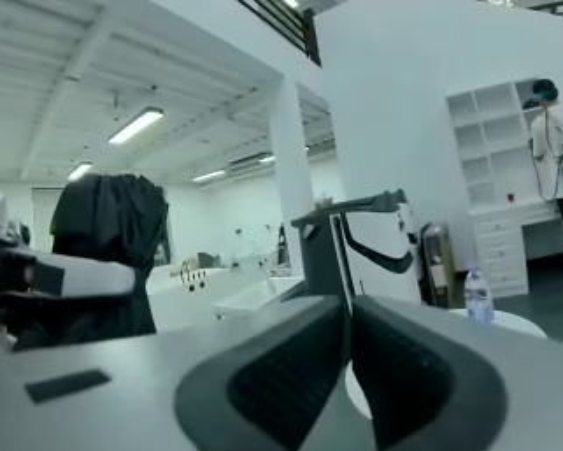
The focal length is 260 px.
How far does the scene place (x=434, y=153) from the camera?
2.373 m

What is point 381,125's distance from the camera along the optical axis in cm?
266.9

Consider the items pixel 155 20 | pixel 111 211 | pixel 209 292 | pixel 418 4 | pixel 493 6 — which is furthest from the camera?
pixel 209 292

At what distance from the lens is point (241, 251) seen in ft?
24.002

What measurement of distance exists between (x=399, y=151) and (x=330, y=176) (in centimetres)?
326.6

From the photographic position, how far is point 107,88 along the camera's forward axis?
2425 mm

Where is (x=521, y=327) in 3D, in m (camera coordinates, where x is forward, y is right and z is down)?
(0.533, 0.614, 0.314)

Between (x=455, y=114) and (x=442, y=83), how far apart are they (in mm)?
437

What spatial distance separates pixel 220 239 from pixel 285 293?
5927 mm

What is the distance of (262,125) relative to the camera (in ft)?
13.172

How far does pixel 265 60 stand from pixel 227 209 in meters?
5.594

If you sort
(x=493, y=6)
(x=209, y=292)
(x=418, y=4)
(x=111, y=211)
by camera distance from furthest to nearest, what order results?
(x=209, y=292)
(x=418, y=4)
(x=493, y=6)
(x=111, y=211)

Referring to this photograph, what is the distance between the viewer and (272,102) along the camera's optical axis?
2.373m

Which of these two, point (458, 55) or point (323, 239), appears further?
point (458, 55)

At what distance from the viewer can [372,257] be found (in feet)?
5.017

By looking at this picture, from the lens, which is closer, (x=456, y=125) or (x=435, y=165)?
(x=456, y=125)

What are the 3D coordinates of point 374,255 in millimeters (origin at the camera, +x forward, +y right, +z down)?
(1525, 540, 190)

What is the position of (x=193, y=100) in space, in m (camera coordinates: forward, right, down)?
(3.101, -1.152, -1.495)

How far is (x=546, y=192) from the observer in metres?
1.475

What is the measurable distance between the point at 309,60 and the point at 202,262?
4612 mm

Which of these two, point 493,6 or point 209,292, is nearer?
point 493,6

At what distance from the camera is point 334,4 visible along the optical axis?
415.7cm

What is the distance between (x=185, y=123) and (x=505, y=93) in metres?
4.171
